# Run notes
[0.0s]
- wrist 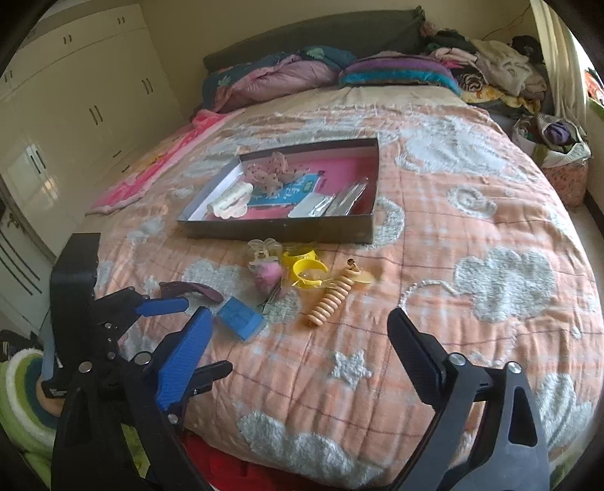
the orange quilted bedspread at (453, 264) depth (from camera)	20.7cm
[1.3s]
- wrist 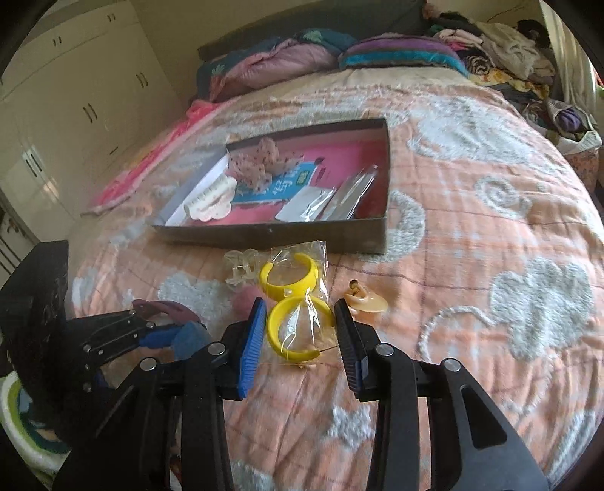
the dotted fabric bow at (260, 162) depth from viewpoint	31.3cm
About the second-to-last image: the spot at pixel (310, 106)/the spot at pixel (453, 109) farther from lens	the spot at pixel (310, 106)
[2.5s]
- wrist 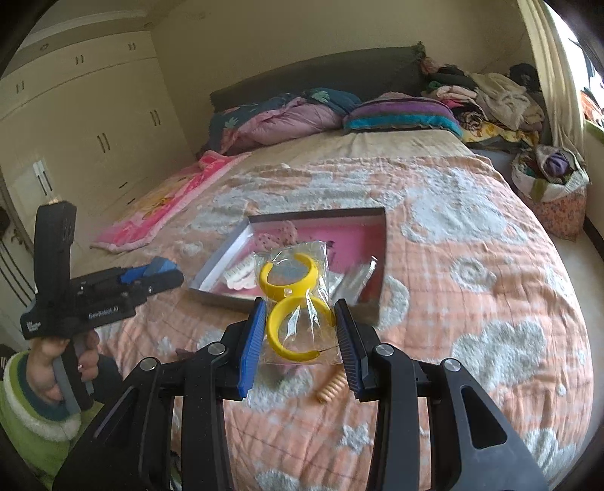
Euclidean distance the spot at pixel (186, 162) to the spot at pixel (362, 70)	240.4cm
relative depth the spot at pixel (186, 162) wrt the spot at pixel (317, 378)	244.9cm
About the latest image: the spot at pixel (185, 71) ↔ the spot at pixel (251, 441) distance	326.7cm
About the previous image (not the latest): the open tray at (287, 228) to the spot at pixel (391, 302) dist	10.4cm
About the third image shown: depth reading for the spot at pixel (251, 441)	18.7cm
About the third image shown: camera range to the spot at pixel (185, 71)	197.1cm
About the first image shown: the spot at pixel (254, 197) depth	38.6cm
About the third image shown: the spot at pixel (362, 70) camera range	150.2cm
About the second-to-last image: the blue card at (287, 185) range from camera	29.3cm
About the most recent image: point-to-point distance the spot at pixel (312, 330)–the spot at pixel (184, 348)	29.0cm
